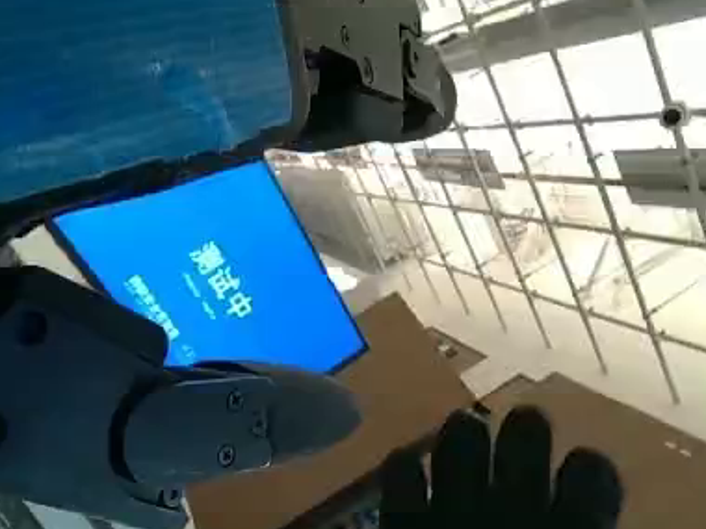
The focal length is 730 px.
(1) What's the z-distance of the surface at column 335, row 500 from the camera? Report lengths in cm. Number only.
Solution: 348
(2) Which object has the greater depth, the surface at column 653, row 221 or the surface at column 705, row 101?
Solution: surface at column 653, row 221
(3) distance the surface at column 272, row 338 and the surface at column 656, row 64
Report lengths in cm. Number only.
Solution: 268
(4) Farther one, the surface at column 272, row 338 or the surface at column 381, row 349?
Solution: surface at column 381, row 349
(5) Farther one, the surface at column 656, row 64 or the surface at column 272, row 279?
Solution: surface at column 656, row 64
